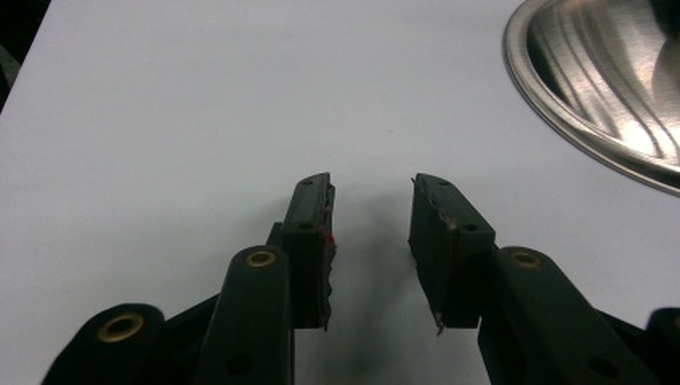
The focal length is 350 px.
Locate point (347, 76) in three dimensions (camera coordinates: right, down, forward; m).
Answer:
(0.003, -0.052, 0.155)

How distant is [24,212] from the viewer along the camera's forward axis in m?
0.12

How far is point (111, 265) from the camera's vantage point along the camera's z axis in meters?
0.11

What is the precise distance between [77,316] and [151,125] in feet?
0.25

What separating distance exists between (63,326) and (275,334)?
0.09 meters

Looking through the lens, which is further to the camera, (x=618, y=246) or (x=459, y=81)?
(x=459, y=81)

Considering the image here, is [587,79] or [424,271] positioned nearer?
[424,271]

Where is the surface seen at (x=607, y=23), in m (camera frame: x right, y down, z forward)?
(0.123, -0.078, 0.159)

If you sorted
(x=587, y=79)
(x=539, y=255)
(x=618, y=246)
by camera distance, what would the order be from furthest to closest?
(x=587, y=79) → (x=618, y=246) → (x=539, y=255)

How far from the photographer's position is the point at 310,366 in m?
0.10

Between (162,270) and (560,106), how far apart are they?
0.16 metres

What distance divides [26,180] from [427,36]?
0.589ft

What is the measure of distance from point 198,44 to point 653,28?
0.21 meters

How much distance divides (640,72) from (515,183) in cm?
7.9

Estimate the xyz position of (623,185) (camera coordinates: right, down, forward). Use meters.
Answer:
(0.101, -0.003, 0.123)

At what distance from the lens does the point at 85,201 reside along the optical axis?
0.12m

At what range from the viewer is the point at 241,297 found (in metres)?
0.06

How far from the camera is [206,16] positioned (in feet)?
0.59

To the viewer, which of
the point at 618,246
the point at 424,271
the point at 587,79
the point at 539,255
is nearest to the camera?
the point at 539,255

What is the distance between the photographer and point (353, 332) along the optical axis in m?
0.10

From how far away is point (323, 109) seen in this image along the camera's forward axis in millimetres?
145

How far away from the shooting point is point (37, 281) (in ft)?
0.36

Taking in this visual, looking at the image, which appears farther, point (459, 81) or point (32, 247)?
point (459, 81)
